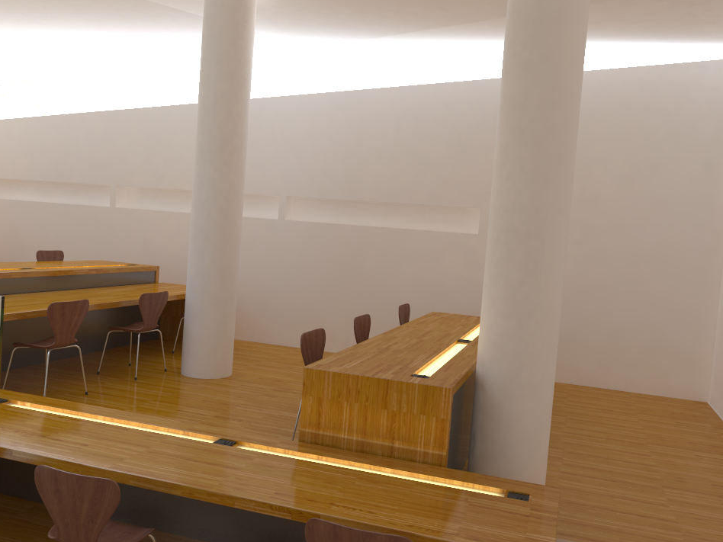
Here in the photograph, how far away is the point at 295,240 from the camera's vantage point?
738 centimetres

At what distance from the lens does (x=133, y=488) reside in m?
3.69

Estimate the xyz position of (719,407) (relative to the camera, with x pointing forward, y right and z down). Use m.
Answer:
(5.71, 3.04, 1.16)

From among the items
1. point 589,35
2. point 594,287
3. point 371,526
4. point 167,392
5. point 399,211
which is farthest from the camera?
point 399,211

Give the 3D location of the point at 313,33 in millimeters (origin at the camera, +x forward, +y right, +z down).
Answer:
(6691, -471, -2354)

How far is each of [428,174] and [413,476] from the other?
4.29m

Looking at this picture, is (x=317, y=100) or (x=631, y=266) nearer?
(x=631, y=266)

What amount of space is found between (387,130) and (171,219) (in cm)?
273

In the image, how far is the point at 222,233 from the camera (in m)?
5.57

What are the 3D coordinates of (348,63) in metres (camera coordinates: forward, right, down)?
(7.25, -0.14, -2.23)

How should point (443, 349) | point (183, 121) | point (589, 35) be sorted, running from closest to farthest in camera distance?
1. point (443, 349)
2. point (589, 35)
3. point (183, 121)

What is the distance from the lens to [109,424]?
11.4 feet

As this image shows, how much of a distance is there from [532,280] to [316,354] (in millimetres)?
1415

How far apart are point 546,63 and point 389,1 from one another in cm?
254

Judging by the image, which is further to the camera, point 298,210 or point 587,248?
point 298,210

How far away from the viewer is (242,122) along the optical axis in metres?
5.60

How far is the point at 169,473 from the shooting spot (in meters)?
2.87

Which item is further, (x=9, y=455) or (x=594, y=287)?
(x=594, y=287)

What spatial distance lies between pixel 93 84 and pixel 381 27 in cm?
397

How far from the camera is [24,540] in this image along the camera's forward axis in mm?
3434

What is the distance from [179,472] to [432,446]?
1163mm

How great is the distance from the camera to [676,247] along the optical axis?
20.4ft

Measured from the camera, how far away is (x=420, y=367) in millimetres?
3641
